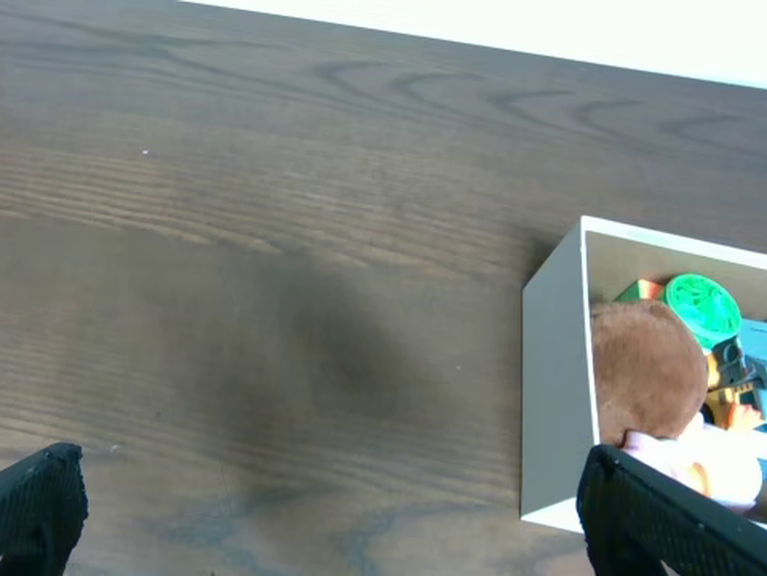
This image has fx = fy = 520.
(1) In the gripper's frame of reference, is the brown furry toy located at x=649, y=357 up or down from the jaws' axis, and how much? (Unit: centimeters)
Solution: 10.1 centimeters down
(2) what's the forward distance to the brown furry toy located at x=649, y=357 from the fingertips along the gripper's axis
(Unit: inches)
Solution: 7.4 inches
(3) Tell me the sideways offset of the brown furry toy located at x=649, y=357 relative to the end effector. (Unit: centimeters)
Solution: 19.5 centimeters right
